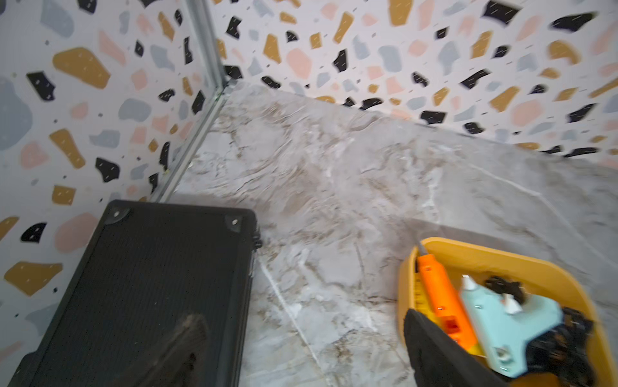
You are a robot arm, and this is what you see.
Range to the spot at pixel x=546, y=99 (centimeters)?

43.6 centimeters

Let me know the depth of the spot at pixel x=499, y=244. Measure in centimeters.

38.3 centimeters

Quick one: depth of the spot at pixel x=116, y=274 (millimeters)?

257 millimeters

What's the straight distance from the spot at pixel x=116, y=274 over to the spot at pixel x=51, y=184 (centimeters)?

13.3 centimeters

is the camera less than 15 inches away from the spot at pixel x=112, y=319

Yes

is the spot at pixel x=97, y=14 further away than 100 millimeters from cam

Yes

